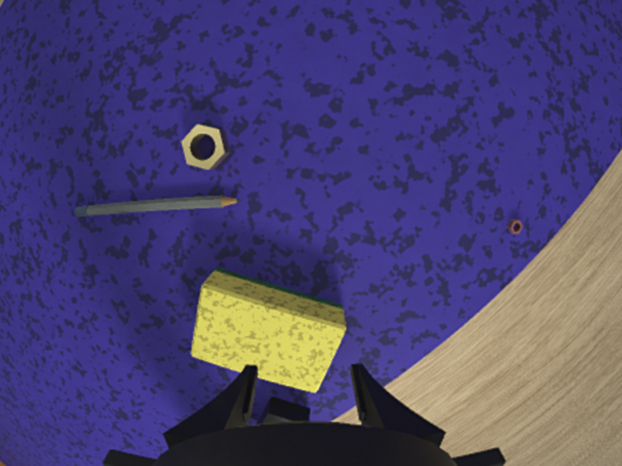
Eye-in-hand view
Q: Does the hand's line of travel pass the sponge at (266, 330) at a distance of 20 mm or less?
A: No.
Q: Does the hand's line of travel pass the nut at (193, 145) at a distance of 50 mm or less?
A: No.
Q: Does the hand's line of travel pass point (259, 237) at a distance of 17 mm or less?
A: No.
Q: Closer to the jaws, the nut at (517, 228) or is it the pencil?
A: I'd say the pencil.
